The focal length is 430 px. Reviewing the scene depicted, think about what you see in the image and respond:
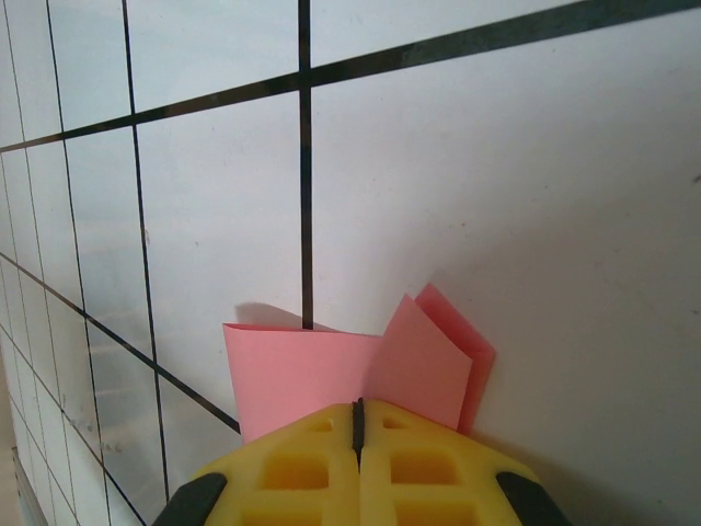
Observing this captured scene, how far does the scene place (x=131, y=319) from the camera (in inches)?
7.64

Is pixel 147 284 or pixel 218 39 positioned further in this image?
pixel 147 284

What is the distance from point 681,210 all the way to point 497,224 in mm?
24

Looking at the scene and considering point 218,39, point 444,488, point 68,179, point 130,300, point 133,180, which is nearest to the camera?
point 444,488

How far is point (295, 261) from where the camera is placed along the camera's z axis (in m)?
0.106

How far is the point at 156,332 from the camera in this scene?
176mm

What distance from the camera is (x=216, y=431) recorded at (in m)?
0.150

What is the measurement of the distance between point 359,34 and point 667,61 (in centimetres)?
5.2

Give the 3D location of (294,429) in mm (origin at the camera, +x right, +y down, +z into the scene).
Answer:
(-10, 29, 78)

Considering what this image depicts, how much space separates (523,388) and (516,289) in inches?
0.64

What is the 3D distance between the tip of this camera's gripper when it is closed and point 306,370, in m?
0.020

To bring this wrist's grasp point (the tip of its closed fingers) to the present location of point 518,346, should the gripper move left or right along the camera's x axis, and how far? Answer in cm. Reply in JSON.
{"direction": "right", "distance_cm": 2.5}

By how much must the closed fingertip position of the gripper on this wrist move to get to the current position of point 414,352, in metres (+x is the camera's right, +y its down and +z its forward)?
(0.010, -0.018, -0.010)

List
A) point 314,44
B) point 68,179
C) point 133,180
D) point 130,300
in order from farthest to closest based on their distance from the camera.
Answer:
1. point 68,179
2. point 130,300
3. point 133,180
4. point 314,44

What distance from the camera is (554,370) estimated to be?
0.066 m

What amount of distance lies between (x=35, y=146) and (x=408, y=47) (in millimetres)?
296

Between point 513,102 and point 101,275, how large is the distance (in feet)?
0.709

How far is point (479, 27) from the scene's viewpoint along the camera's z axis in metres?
0.066

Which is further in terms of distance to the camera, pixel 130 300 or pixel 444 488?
pixel 130 300

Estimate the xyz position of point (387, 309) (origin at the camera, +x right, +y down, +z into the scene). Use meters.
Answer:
(0.007, 0.008, 0.087)

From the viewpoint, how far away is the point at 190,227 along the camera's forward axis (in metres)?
0.142

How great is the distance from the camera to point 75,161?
0.221m

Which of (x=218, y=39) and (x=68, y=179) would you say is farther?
(x=68, y=179)

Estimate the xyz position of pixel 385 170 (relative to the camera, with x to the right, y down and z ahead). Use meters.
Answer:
(0.007, -0.019, 0.083)

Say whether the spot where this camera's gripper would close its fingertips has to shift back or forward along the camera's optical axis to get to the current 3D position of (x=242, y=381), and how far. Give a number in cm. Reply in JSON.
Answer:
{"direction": "forward", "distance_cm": 3.2}

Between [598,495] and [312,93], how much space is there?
0.090 meters

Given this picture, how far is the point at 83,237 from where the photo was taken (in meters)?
0.229
